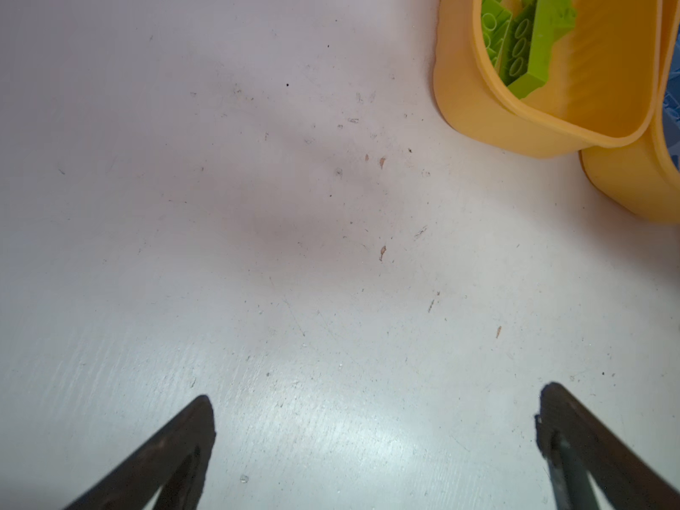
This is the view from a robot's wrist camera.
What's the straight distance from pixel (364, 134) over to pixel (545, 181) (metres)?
Looks like 0.175 metres.

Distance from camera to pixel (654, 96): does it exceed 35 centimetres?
no

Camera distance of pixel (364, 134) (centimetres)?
Depth: 21.1 centimetres.

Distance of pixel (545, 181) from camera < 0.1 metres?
no

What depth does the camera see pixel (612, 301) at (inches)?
I'd estimate 10.7 inches.

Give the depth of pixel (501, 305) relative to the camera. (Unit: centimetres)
Approximately 23.9 centimetres.

